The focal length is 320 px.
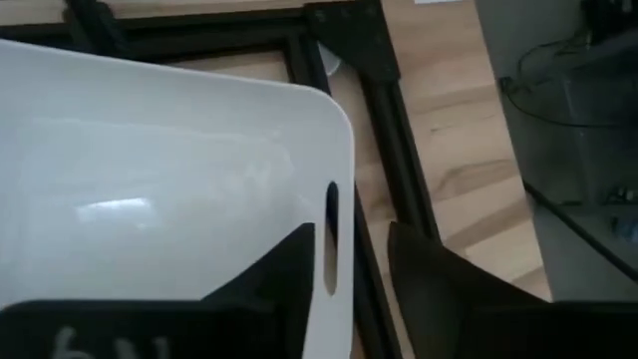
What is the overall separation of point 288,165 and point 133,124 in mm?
97

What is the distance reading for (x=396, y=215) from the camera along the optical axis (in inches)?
10.25

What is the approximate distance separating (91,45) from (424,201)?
9.62 inches

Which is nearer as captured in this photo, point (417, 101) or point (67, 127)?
point (67, 127)

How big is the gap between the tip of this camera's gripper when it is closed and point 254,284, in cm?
5.0

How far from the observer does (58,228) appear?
176mm

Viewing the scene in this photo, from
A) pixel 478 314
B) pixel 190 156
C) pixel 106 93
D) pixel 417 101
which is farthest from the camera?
pixel 417 101

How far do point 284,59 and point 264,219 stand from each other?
11.7 cm

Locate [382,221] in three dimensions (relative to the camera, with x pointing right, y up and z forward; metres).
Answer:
(0.049, -0.031, 0.255)

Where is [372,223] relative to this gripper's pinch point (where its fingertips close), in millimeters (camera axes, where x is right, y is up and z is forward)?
(30, -13, 142)

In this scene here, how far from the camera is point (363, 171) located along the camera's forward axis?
0.829ft

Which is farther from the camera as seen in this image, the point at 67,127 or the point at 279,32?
the point at 279,32

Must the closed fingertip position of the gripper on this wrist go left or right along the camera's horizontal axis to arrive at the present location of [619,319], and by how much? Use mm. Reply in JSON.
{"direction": "right", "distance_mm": 21}

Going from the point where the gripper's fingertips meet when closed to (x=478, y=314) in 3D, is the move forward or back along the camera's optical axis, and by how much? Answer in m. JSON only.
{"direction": "back", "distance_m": 0.053}

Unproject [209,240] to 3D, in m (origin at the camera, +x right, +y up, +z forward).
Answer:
(-0.070, -0.037, 0.206)

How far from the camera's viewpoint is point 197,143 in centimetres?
20.3

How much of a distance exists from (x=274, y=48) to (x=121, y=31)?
96mm

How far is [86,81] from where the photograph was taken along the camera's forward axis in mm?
158

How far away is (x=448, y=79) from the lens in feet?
0.986

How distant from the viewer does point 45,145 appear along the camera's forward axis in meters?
0.176

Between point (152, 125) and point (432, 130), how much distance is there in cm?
22.0

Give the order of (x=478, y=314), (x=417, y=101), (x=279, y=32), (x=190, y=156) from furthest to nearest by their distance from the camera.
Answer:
(x=417, y=101)
(x=279, y=32)
(x=190, y=156)
(x=478, y=314)

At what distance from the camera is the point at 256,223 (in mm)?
217

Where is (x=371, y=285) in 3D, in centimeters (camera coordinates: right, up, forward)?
(3.8, -7.6, 24.0)

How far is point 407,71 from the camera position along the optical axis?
28.1 centimetres

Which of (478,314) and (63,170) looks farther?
(63,170)

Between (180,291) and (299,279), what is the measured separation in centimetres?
15.4
